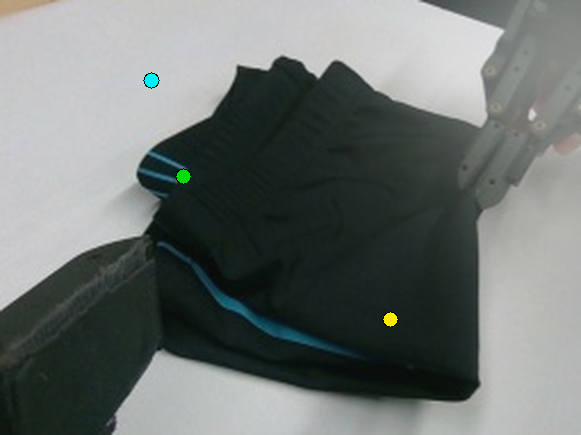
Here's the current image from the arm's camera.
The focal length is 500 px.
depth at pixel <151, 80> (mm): 365
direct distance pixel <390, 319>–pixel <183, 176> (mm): 127
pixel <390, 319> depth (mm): 213
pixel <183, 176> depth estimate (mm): 260
